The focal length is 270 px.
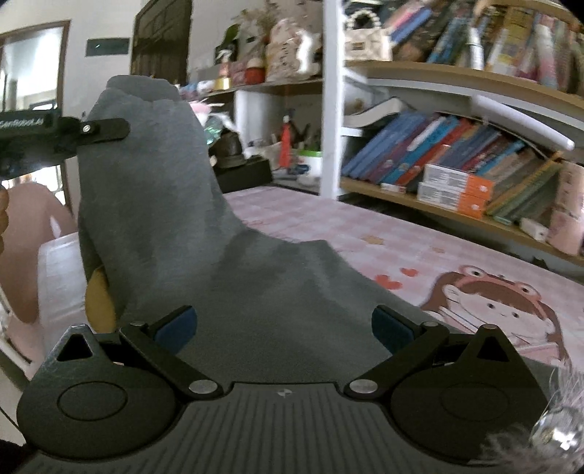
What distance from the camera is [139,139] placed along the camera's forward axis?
7.32 inches

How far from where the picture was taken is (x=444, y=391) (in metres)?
0.05

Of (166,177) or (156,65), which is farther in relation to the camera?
(156,65)

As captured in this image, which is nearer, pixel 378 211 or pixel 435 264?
pixel 435 264

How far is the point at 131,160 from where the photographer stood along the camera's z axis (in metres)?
0.18

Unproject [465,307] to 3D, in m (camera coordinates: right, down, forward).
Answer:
(0.202, 0.072, 0.247)

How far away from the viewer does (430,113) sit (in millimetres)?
486

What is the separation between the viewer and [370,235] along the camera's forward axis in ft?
1.41

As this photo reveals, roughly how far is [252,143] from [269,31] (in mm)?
418

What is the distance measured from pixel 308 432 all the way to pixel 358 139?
2.306 ft

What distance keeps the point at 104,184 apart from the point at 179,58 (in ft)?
5.69

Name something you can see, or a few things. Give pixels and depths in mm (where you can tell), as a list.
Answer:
- white post [330, 98]: 540 mm
- grey knit garment [226, 255]
- pink patterned table [419, 255]: 368 mm

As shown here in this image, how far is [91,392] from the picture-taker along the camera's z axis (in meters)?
0.04

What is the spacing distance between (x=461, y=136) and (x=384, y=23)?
0.31 metres

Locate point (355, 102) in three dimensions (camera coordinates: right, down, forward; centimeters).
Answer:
(19.6, -38.0, 65.1)

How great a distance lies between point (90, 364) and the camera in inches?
2.07

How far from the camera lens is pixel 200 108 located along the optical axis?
64.6 centimetres

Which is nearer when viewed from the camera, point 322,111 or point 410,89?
point 410,89
